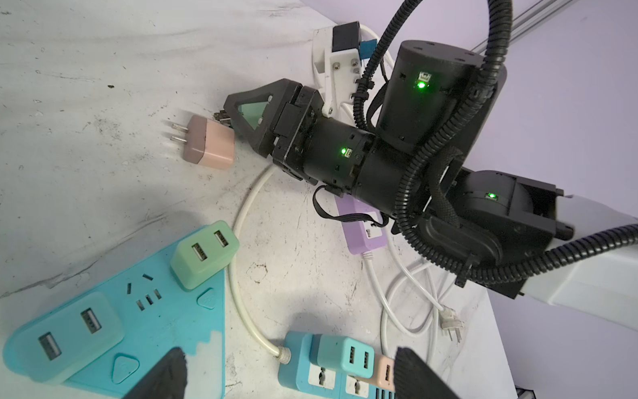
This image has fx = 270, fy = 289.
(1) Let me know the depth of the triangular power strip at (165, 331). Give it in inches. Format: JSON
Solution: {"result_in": 7.2}
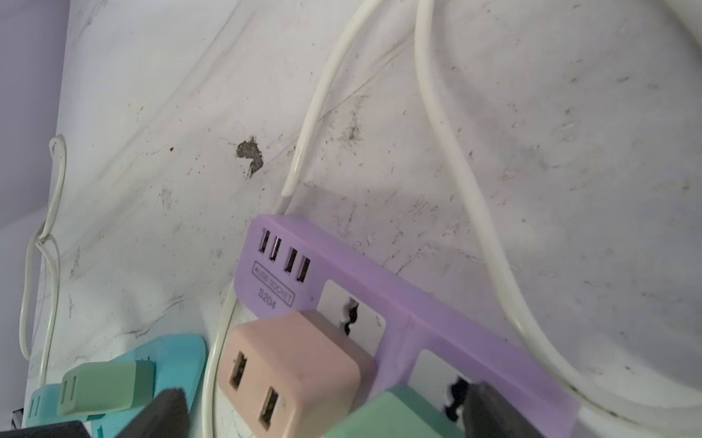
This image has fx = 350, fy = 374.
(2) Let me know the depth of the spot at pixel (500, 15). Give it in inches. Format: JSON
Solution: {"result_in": 6.1}
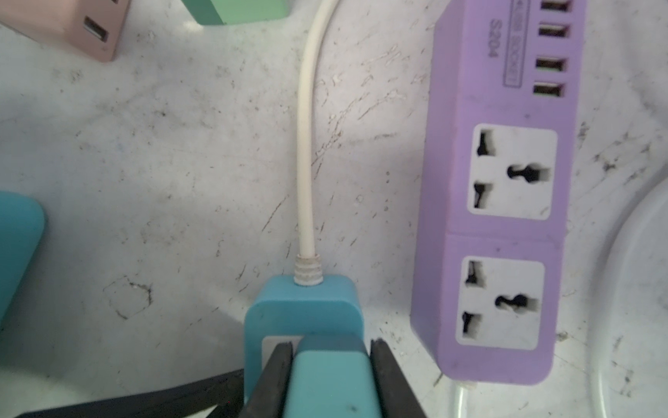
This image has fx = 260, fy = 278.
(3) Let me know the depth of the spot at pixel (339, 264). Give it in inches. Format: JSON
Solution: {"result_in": 5.4}
